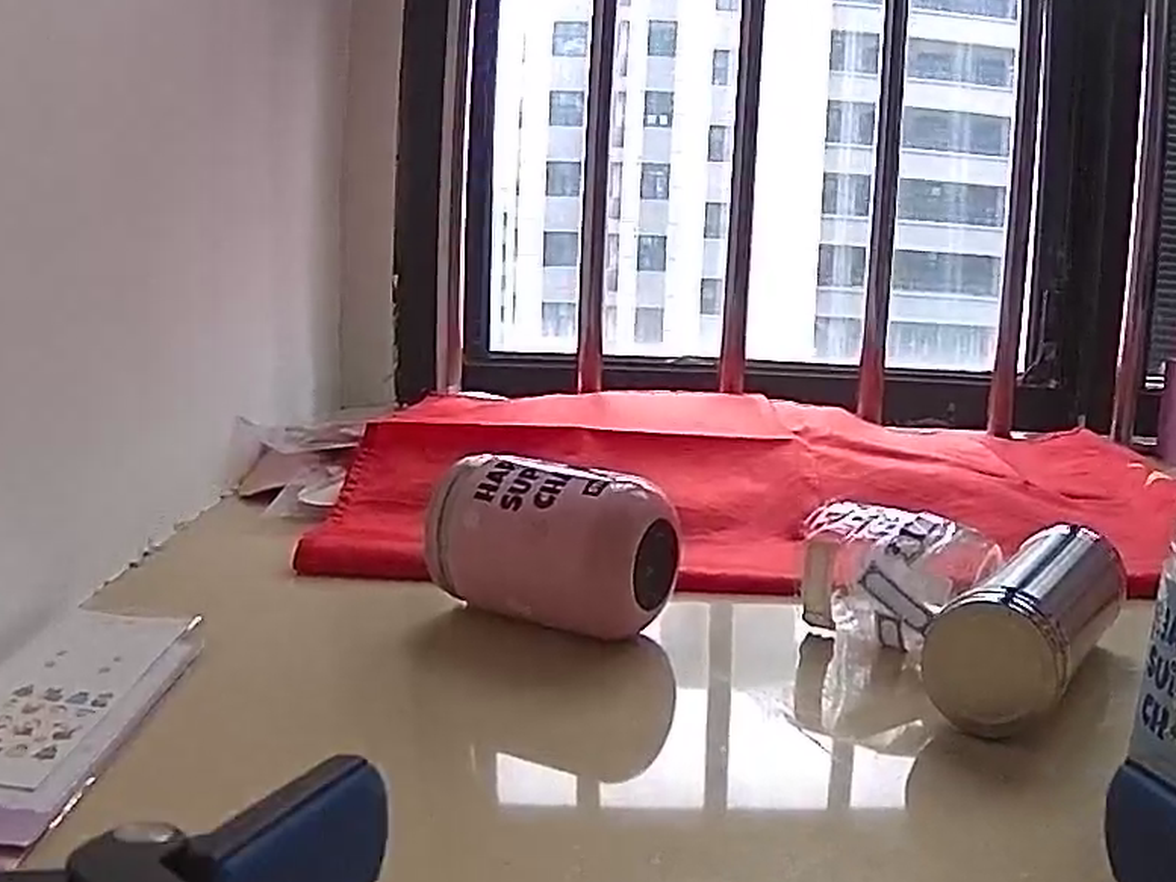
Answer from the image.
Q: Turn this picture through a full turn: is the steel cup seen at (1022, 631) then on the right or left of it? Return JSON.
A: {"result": "right"}
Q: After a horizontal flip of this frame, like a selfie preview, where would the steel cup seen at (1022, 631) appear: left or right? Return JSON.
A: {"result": "left"}
